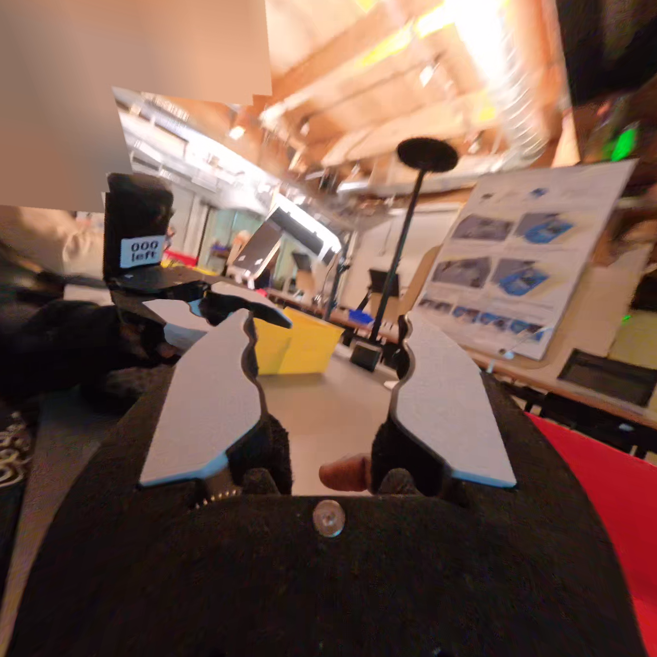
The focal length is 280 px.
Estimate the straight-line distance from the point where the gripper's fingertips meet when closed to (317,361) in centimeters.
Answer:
44.1

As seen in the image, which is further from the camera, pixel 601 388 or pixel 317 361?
pixel 601 388

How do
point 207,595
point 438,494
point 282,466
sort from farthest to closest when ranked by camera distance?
point 282,466, point 438,494, point 207,595

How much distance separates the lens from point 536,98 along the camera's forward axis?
2166 millimetres

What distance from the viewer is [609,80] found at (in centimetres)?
203.2

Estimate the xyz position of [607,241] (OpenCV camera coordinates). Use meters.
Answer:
(4.544, -1.422, 4.483)

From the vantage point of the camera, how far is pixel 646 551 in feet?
0.844

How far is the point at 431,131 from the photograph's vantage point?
3360 millimetres

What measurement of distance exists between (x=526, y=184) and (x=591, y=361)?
199.6 cm

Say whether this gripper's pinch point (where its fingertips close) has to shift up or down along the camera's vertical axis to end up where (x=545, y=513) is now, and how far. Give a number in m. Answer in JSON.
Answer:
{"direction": "down", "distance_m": 0.045}

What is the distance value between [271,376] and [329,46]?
3.950 meters

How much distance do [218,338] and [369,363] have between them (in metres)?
0.705

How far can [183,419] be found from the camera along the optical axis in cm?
7.2

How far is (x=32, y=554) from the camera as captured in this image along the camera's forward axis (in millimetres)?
144

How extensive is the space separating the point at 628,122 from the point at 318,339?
4425 millimetres

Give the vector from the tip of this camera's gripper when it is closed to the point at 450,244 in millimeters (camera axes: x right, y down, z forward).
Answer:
(305, -201, 541)

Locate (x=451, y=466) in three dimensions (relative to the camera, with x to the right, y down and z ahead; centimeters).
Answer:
(2.8, 3.1, 6.2)

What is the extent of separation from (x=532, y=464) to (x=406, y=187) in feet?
14.656

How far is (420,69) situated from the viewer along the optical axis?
298.3cm

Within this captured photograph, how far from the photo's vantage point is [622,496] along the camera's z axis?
27.2 cm

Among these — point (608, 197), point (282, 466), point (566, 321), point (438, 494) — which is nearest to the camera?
point (438, 494)

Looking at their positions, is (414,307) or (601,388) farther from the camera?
(601,388)

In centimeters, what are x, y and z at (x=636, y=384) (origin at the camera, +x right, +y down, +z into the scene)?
(196.9, 35.7, 176.0)

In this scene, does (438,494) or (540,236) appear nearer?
(438,494)

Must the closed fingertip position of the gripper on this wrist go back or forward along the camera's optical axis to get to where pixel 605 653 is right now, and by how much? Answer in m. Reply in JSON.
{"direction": "back", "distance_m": 0.105}

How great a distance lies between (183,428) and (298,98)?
4.392 metres

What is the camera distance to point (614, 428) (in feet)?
4.162
